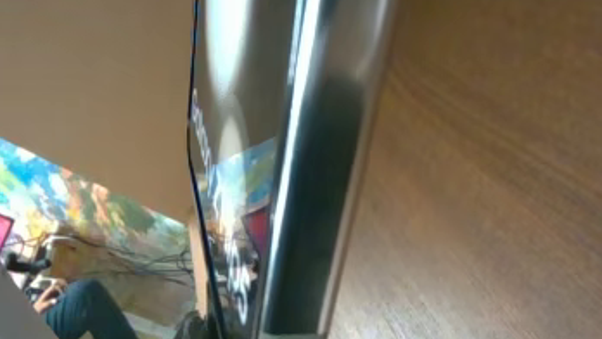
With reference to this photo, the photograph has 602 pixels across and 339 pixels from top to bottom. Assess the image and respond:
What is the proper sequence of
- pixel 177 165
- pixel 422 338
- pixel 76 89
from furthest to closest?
pixel 177 165 > pixel 76 89 > pixel 422 338

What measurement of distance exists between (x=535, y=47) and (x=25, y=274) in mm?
2335

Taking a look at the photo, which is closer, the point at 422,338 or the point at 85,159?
the point at 422,338

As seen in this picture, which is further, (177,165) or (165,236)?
(165,236)

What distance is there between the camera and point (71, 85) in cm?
82.7

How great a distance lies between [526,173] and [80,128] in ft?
2.260

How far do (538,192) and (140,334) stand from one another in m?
2.501

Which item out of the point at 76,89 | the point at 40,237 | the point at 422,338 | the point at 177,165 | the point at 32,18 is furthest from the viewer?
the point at 40,237

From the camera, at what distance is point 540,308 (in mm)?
336

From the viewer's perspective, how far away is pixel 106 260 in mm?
2636

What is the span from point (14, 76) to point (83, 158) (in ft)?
0.543

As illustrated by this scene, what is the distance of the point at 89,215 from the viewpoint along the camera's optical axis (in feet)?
8.930

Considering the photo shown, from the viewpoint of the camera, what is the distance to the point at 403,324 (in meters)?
0.420

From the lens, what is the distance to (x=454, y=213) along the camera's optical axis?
426mm

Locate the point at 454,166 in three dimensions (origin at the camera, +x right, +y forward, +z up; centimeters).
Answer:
(11.6, 44.7, 0.3)

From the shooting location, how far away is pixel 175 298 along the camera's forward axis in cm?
278.0

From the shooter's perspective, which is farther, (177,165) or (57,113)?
(177,165)

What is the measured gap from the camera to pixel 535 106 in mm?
405

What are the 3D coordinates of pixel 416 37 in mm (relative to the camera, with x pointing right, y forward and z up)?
(115, 578, 134)

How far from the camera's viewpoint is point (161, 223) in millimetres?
2862

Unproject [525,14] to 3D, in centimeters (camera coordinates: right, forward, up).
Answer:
(17.4, 45.5, 12.2)

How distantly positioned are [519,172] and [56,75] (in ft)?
2.245

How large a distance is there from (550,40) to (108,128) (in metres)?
0.664
